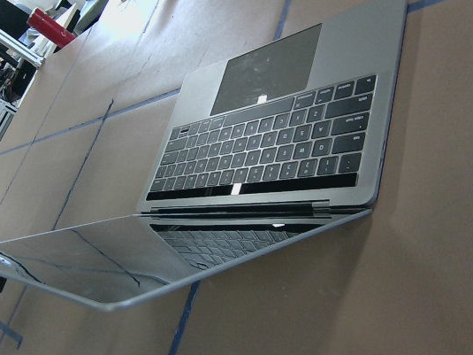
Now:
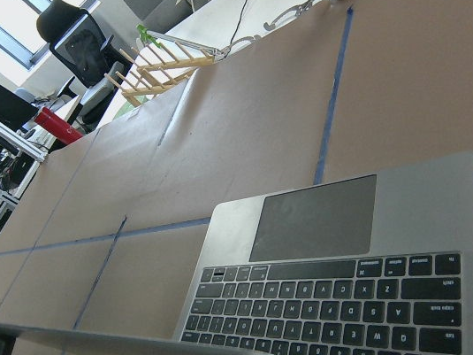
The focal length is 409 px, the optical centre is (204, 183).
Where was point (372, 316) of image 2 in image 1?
[301, 136]
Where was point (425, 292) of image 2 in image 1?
[344, 110]
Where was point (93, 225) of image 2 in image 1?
[84, 113]
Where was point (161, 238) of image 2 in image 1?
[141, 112]
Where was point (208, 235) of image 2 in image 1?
[178, 102]
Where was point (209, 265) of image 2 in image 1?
[177, 125]
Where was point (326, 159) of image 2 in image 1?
[286, 18]
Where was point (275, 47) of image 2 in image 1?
out of view
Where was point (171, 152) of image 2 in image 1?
[154, 37]
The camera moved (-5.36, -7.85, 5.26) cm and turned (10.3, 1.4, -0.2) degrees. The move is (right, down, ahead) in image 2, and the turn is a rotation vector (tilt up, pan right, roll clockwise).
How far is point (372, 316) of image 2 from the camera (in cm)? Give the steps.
In image 1: (301, 136)
Lens distortion: small
With the camera's turn undone = (301, 136) rotated by (-10.3, -1.4, 0.2) degrees = (290, 210)
Disparity in y = 210 - 316 = -106 px
Pixels from centre = 210 - 183 = 27 px
Depth = (focal length * move down - pixels from centre * move ahead) / disparity = (409 * (-7.85) - 27 * 5.26) / (-106) = (-3210.65 - 142.02) / (-106) = -3352.67 / (-106) = 31.6 cm
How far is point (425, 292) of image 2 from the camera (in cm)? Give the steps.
In image 1: (344, 110)
Lens distortion: small
With the camera's turn undone = (344, 110) rotated by (-10.3, -1.4, 0.2) degrees = (331, 185)
Disparity in y = 185 - 292 = -107 px
Pixels from centre = 185 - 183 = 2 px
Depth = (focal length * move down - pixels from centre * move ahead) / disparity = (409 * (-7.85) - 2 * 5.26) / (-107) = (-3210.65 - 10.52) / (-107) = -3221.17 / (-107) = 30.1 cm
